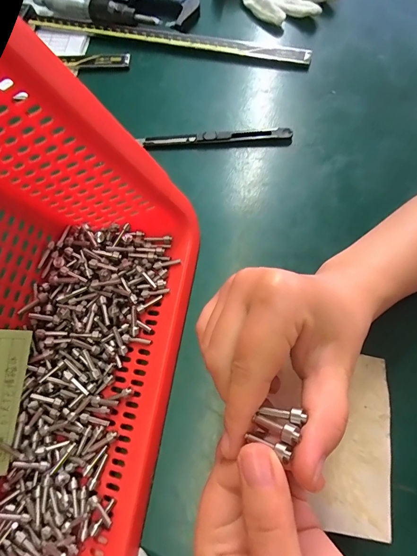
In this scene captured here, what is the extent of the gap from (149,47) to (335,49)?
0.626 ft

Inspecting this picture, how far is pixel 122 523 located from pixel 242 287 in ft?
0.583

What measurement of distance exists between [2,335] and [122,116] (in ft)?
0.760

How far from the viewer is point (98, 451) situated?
0.747ft

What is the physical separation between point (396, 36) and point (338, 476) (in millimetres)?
390

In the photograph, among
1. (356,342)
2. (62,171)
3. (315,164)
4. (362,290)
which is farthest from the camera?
(315,164)

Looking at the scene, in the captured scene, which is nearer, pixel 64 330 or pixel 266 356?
pixel 266 356

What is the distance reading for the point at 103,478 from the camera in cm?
22.3

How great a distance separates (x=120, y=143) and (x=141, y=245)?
0.087 metres

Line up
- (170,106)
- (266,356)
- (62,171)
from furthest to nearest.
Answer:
(170,106)
(62,171)
(266,356)

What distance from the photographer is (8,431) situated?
0.224 metres

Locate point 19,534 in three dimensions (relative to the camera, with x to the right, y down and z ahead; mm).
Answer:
(-123, 167, 213)

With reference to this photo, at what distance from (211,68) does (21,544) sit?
424mm

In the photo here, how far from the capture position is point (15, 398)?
8.95 inches

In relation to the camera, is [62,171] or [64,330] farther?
[64,330]

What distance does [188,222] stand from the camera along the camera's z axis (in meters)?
0.260

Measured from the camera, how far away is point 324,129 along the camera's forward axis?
0.994ft

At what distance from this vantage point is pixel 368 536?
0.656 feet

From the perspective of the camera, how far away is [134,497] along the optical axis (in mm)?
218

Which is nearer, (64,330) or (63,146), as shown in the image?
(63,146)

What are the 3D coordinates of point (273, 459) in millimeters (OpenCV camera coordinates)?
(26, 73, 132)

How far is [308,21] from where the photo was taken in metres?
0.337

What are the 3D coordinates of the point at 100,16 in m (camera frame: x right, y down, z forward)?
(-0.115, -0.278, 0.348)
